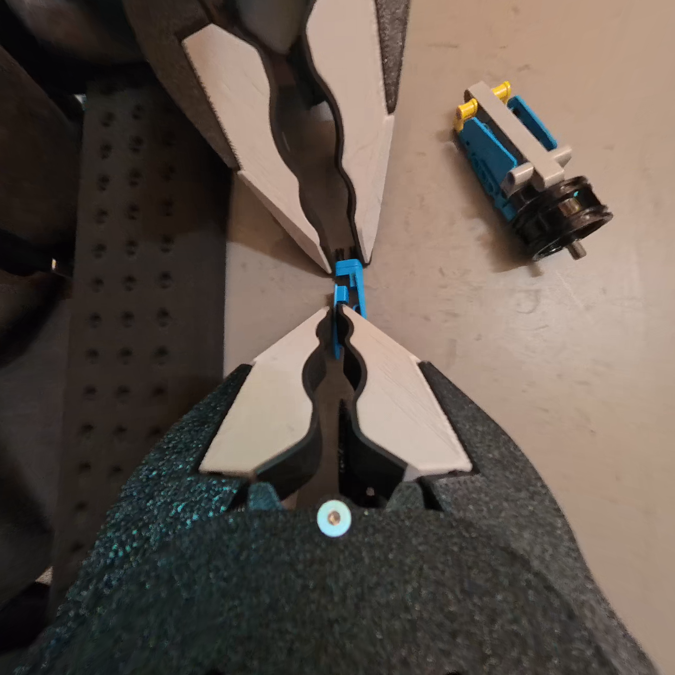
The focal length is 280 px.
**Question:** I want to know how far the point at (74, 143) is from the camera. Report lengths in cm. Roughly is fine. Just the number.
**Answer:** 19

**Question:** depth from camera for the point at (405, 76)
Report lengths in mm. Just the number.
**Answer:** 164

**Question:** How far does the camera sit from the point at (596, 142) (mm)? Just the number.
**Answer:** 141

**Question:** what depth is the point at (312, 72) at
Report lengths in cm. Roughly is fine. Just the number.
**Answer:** 10

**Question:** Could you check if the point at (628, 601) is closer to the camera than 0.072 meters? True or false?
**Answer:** false

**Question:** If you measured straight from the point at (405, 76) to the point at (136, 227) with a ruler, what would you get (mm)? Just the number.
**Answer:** 180

